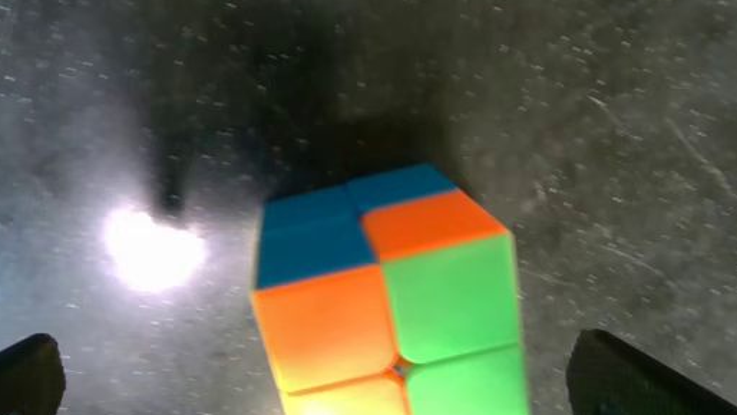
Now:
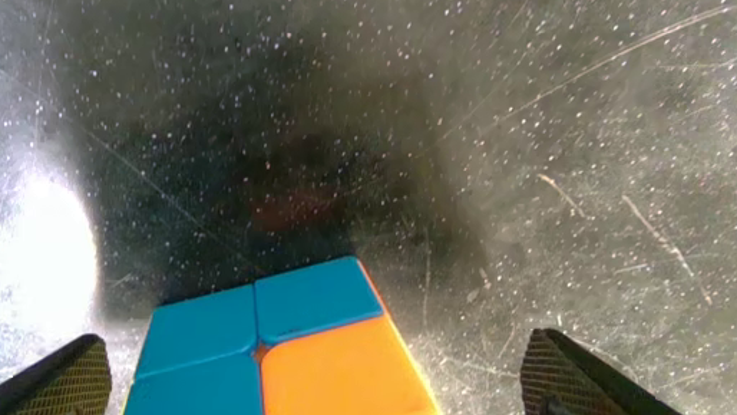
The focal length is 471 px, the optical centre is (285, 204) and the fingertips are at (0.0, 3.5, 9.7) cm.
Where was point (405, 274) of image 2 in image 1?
[469, 183]
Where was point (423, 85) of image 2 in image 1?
[489, 16]
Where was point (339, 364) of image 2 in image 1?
[425, 215]
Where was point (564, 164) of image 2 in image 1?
[612, 88]
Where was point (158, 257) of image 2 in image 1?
[268, 160]
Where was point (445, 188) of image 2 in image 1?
[506, 107]
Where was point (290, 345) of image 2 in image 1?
[382, 211]
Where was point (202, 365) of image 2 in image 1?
[314, 225]
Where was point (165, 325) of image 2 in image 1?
[276, 210]
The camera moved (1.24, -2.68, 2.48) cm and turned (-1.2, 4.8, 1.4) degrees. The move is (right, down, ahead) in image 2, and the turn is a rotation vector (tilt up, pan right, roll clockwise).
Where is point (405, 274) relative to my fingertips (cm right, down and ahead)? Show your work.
Match in image 1: (469, 183)
Lens distortion: small
Corrected for the turn = (469, 183) rotated by (1.2, -4.8, -1.4) degrees = (424, 170)
Disparity in y = 170 − 274 = -104 px
Pixels from centre = 170 − 204 = -34 px
Depth = (focal length × move down − pixels from centre × move ahead) ÷ disparity = (471 × (-2.68) − (-34) × 2.48) ÷ (-104) = (-1262.28 − (-84.32)) ÷ (-104) = -1177.96 ÷ (-104) = 11.3 cm
Right of the camera = (x − centre x) × depth ÷ focal length = (405 − 285) × 11.3 ÷ 471 = 2.9 cm
Down from the camera = (y − centre y) × depth ÷ focal length = (274 − 204) × 11.3 ÷ 471 = 1.7 cm
From the fingertips = (right, down, depth) − fingertips = (2.9, 1.7, 11.3) − (0.0, 3.5, 9.7) = (2.9, -1.8, 1.6) cm
Between the fingers? no
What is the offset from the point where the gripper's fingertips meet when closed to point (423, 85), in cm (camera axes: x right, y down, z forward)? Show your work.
Match in image 1: (489, 16)
Lens distortion: small
Corrected for the turn = (489, 16) rotated by (1.2, -4.8, -1.4) degrees = (441, 6)
Disparity in y = 6 − 85 = -79 px
Pixels from centre = 6 − 204 = -198 px
Depth = (focal length × move down − pixels from centre × move ahead) ÷ disparity = (471 × (-2.68) − (-198) × 2.48) ÷ (-79) = (-1262.28 − (-491.04)) ÷ (-79) = -771.24 ÷ (-79) = 9.8 cm
Right of the camera = (x − centre x) × depth ÷ focal length = (423 − 285) × 9.8 ÷ 471 = 2.9 cm
Down from the camera = (y − centre y) × depth ÷ focal length = (85 − 204) × 9.8 ÷ 471 = -2.5 cm
From the fingertips = (right, down, depth) − fingertips = (2.9, -2.5, 9.8) − (0.0, 3.5, 9.7) = (2.9, -6.0, 0.1) cm
Between the fingers? no
